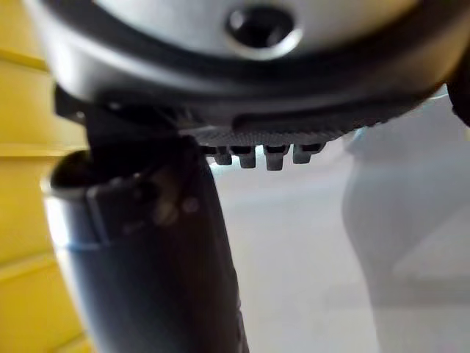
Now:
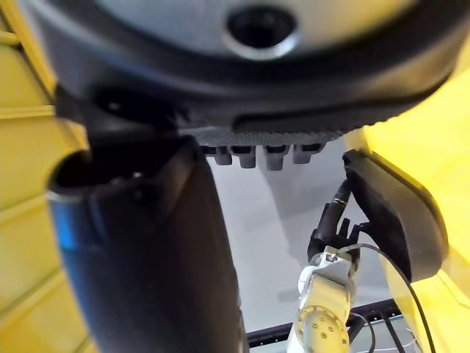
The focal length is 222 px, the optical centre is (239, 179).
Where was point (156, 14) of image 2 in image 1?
moved
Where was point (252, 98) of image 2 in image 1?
on the gripper
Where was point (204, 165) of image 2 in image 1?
on the gripper
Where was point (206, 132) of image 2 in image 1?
on the gripper
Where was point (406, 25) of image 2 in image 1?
on the gripper
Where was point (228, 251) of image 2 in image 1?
on the gripper
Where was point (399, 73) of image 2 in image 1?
moved
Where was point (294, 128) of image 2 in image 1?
on the gripper
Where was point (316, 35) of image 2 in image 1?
moved
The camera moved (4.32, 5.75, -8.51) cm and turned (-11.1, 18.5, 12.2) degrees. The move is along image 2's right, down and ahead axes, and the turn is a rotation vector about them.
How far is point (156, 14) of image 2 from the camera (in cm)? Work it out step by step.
Same point in image 1: it moved, so can't triangulate
Estimated depth: about 4.6 cm
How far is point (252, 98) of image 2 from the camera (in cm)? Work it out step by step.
Same point in image 1: it moves with the camera, so can't triangulate
Estimated depth: about 5.8 cm
